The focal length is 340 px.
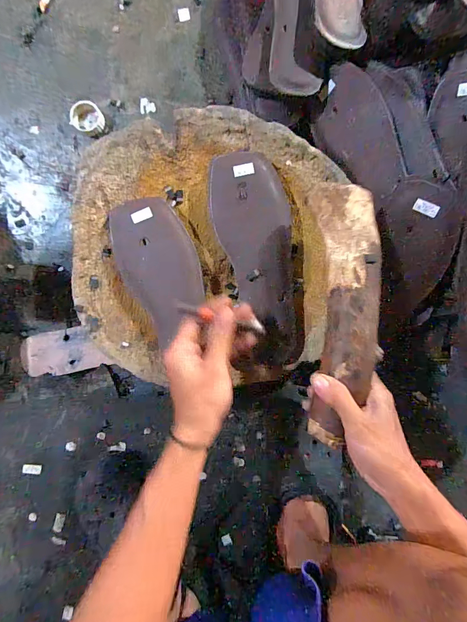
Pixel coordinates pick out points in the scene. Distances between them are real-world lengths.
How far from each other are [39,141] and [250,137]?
315 mm

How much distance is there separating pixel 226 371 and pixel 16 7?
607 mm

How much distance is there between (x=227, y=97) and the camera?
48.7cm

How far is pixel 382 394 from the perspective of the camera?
13.30 inches

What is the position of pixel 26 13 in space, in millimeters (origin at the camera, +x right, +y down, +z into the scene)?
(-300, -433, 500)

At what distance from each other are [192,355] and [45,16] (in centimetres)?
54.8

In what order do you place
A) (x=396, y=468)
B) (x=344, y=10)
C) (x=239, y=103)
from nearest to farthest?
(x=396, y=468) < (x=344, y=10) < (x=239, y=103)

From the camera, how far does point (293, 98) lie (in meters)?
0.405

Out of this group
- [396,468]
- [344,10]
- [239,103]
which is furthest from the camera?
[239,103]

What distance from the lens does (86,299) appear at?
43.6cm

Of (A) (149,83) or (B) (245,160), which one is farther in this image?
(A) (149,83)

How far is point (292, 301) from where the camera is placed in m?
0.427

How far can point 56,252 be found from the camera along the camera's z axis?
1.679 ft

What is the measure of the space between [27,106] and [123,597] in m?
0.605

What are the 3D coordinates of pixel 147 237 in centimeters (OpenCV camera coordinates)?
(-10.3, -9.1, 42.2)

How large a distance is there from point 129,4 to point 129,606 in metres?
0.719

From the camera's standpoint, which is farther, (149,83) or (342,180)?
(149,83)

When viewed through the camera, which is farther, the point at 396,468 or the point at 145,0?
the point at 145,0

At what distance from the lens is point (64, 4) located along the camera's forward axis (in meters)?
0.496

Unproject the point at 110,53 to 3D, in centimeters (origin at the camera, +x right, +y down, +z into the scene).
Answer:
(-17.7, -37.6, 49.6)

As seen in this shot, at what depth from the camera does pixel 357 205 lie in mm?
337

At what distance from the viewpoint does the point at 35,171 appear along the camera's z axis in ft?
1.655

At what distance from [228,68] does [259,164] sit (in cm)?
19.3
